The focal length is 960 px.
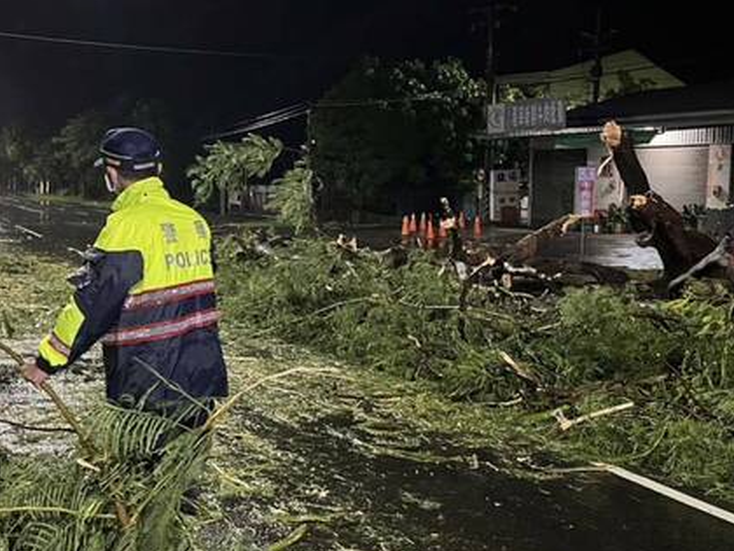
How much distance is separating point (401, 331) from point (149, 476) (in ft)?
19.6

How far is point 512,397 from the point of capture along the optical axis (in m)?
7.47

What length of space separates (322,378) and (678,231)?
4.37m

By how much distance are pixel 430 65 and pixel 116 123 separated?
96.0ft

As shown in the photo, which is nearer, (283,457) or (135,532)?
(135,532)

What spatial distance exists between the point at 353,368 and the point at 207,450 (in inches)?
226

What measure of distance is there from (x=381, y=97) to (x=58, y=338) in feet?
106

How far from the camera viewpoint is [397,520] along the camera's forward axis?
5001 mm

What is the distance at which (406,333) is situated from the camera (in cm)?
902

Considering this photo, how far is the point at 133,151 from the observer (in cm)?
388

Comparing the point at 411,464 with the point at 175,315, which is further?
the point at 411,464

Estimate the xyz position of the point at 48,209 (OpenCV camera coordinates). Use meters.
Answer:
(-15.47, -3.22, 46.72)

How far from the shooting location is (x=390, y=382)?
328 inches

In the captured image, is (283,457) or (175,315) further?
(283,457)

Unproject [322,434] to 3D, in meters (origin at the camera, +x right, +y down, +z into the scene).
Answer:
(-0.31, 1.12, 6.74)

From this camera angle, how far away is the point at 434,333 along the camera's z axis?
8811 millimetres

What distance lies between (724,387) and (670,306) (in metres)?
1.18

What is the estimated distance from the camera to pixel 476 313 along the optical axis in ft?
28.6

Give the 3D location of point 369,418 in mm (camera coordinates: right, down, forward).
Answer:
(21, 1073, 7172)

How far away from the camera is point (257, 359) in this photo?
9351mm

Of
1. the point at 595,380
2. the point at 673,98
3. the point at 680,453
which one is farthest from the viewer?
the point at 673,98

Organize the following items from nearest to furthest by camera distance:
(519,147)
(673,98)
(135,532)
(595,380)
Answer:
(135,532) → (595,380) → (673,98) → (519,147)

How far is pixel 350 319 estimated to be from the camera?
9.68 metres
